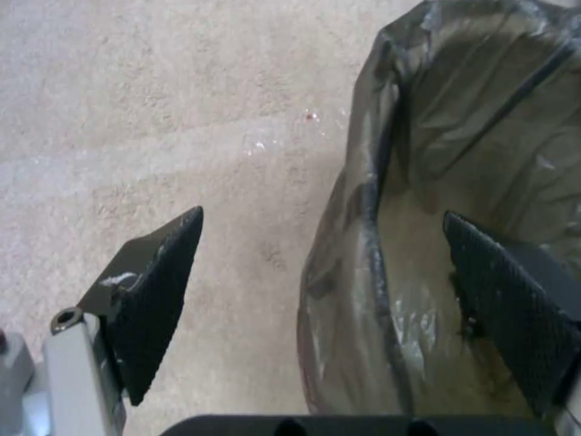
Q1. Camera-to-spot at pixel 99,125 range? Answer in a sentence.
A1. The distance between the lens and the spot at pixel 99,125 is 14.8 inches.

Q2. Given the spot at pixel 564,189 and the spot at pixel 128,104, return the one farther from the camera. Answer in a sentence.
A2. Looking at the spot at pixel 564,189 and the spot at pixel 128,104, the one further back is the spot at pixel 128,104.

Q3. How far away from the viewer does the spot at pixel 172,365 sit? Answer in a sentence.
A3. The estimated depth of the spot at pixel 172,365 from the camera is 12.4 inches.

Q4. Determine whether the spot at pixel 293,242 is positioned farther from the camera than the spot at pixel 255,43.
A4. no

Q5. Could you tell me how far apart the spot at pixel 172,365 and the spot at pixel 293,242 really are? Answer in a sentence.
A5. Going straight from the spot at pixel 172,365 to the spot at pixel 293,242 covers 6.8 inches.

